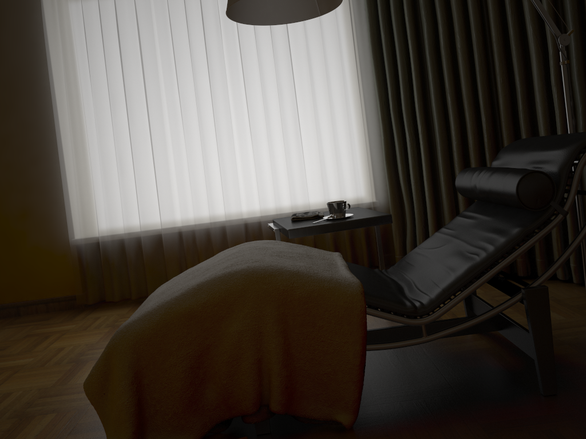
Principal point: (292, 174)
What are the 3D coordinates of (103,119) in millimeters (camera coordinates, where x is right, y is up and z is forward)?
(-1257, 361, 3359)

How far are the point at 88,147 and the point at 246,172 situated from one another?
1.06m

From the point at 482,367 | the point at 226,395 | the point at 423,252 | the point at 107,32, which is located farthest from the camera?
the point at 107,32

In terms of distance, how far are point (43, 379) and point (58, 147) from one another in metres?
1.62

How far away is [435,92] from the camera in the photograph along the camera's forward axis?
118 inches

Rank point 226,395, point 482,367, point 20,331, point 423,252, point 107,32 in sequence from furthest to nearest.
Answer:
point 107,32
point 20,331
point 423,252
point 482,367
point 226,395

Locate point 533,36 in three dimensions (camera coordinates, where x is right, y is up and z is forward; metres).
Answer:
(1.25, 0.72, 2.63)

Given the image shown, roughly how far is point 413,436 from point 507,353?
67cm

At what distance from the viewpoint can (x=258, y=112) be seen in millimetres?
3386

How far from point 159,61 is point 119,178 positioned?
822 mm

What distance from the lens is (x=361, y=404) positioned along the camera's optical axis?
166 cm

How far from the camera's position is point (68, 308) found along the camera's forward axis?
345 centimetres

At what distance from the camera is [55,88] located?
334 centimetres

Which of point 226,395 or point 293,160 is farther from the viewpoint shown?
point 293,160

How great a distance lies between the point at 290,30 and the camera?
3.39m

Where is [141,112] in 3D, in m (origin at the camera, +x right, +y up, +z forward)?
(-1.01, 0.41, 3.37)

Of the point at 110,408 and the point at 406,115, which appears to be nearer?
the point at 110,408

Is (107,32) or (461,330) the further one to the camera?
(107,32)

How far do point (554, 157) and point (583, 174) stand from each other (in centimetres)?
107

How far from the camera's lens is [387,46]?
10.5ft

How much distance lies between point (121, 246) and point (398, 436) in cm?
244

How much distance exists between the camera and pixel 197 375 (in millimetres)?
1547

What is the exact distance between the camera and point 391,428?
149 cm
